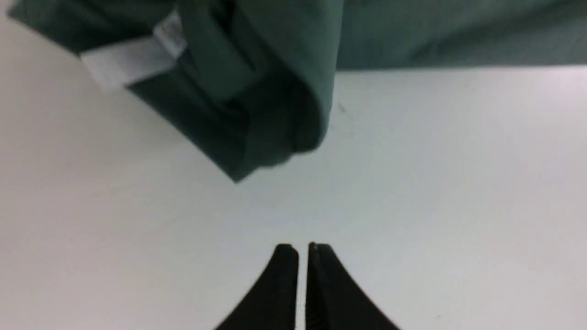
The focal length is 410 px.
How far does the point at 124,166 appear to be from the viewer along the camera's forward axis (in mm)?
231

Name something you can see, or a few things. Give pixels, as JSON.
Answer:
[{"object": "cloth", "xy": [275, 68]}]

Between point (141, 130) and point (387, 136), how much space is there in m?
0.15

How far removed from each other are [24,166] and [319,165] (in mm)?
162

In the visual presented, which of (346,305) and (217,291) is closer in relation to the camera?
(346,305)

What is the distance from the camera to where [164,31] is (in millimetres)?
204

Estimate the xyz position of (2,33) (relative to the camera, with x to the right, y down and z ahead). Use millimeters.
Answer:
(-144, -68, 203)

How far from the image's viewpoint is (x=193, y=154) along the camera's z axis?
23.8cm

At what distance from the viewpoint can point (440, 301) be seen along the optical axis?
0.31 meters

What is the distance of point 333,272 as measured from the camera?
96 mm

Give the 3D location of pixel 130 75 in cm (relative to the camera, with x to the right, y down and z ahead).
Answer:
(-7.7, -4.4, 19.4)

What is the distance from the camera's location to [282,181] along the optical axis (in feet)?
0.83

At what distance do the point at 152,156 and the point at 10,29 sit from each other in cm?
9.1

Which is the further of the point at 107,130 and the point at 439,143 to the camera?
the point at 439,143

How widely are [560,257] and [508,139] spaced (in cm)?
11.5

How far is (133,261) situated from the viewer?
0.24m

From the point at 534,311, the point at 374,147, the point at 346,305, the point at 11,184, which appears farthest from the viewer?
the point at 534,311

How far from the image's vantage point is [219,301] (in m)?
0.26
